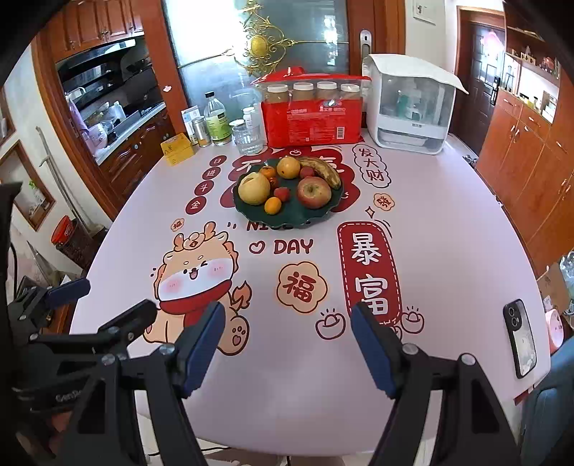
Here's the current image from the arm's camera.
Find the depth of pixel column 231, row 353.
a: 62.0 centimeters
b: 6.4 centimeters
c: 29.1 centimeters
d: 13.7 centimeters
c: 29.1 centimeters

Work out how far pixel column 288, row 211 is from the camera's viewpoint.
a: 30.6 centimeters
b: 64.1 centimeters
c: 44.3 centimeters
d: 21.1 centimeters
c: 44.3 centimeters

pixel column 120, row 167 or pixel column 107, row 314 nearer to camera
a: pixel column 120, row 167
b: pixel column 107, row 314
b: pixel column 107, row 314

Of the two, pixel column 166, row 299 and pixel column 347, row 364, which one is farther back?
a: pixel column 166, row 299
b: pixel column 347, row 364
a: pixel column 166, row 299

Pixel column 304, row 86 is how far from the camera?
a: 32.0 centimeters
b: 68.8 centimeters
c: 46.9 centimeters
c: 46.9 centimeters

In the actual world, pixel column 107, row 314 is how far from pixel column 288, row 211?
a: 100.3 centimeters
b: 46.3 centimeters
b: 46.3 centimeters

